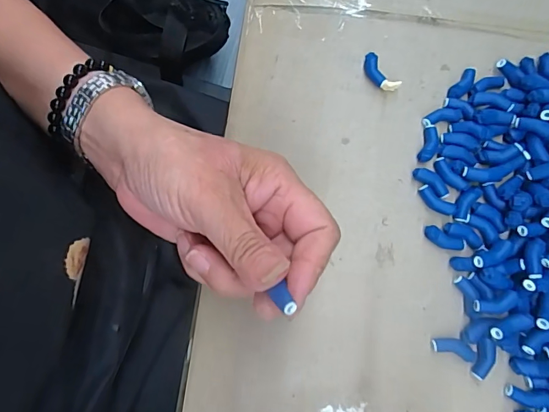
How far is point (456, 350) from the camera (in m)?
0.234
